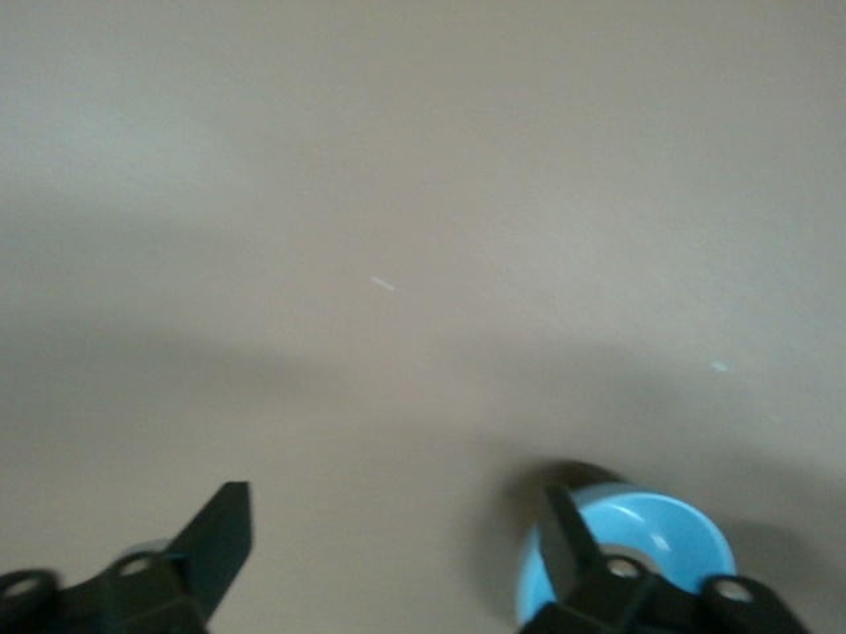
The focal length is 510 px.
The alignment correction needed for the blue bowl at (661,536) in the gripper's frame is 15.7 cm right and 8.5 cm down.
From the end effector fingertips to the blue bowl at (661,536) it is 23.1 cm.
